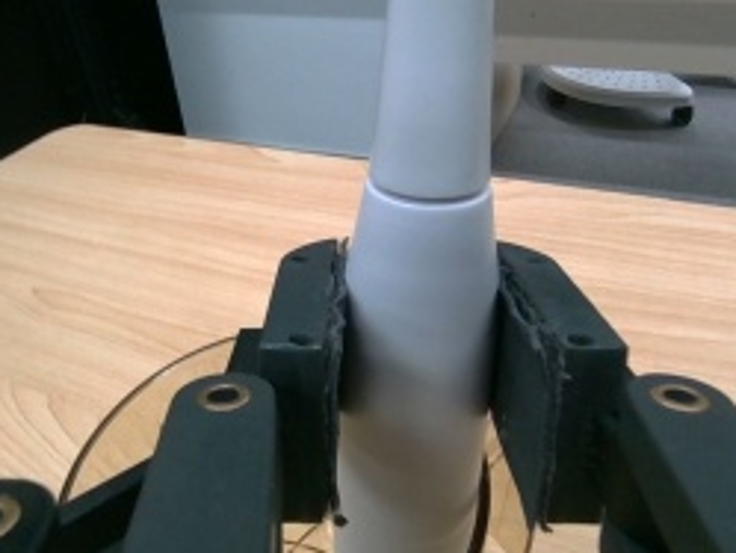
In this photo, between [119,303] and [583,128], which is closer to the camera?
[119,303]

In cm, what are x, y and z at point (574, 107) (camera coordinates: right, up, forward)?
(56.3, 45.9, 174.2)

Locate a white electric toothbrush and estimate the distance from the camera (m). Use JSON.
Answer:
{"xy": [421, 285], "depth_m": 0.087}

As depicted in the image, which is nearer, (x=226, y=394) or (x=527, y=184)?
(x=226, y=394)

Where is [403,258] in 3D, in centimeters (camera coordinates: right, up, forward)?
(0.5, 0.2, 8.6)

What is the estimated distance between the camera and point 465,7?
7.6cm

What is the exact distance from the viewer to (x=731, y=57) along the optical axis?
110.2cm

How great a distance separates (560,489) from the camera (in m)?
0.08

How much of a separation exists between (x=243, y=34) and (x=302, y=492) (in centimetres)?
148.9

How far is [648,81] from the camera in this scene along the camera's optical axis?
5.328 feet

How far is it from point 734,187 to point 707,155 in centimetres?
14.2

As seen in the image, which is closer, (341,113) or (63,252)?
(63,252)

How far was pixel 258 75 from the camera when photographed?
1.47 meters

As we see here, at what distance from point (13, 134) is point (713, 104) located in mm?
1711

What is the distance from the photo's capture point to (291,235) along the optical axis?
360 millimetres

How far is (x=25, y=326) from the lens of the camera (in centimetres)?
31.6

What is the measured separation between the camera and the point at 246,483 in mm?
58

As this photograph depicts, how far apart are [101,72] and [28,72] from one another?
0.15m
